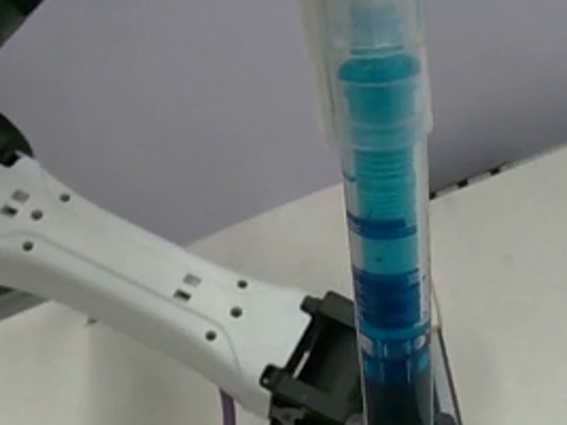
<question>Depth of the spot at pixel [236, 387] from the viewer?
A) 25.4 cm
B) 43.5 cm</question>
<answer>B) 43.5 cm</answer>
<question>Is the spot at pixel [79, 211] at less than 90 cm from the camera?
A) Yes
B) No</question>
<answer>A) Yes</answer>
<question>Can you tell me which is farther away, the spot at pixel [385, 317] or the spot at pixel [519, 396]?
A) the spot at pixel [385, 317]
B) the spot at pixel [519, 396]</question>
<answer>B) the spot at pixel [519, 396]</answer>
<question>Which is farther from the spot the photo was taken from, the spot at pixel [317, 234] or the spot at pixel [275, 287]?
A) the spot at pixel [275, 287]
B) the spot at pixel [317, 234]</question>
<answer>B) the spot at pixel [317, 234]</answer>
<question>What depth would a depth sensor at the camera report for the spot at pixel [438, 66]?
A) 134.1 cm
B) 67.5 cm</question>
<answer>B) 67.5 cm</answer>
